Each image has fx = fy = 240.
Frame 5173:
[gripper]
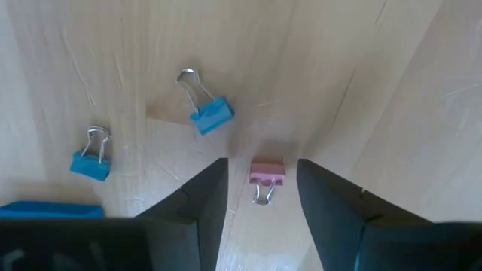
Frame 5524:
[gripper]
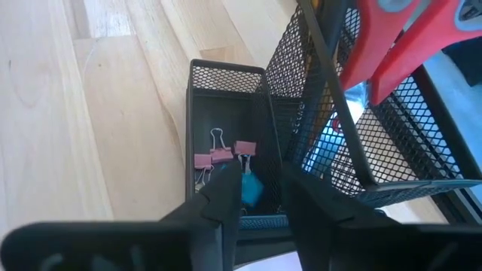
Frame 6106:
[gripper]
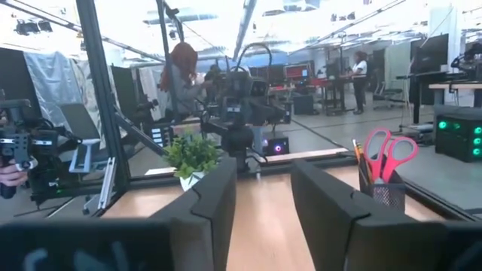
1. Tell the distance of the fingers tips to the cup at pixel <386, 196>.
38.1 centimeters.
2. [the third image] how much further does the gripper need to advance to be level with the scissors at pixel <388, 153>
29.8 centimeters.
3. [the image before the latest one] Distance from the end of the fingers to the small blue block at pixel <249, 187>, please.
6.6 centimeters.
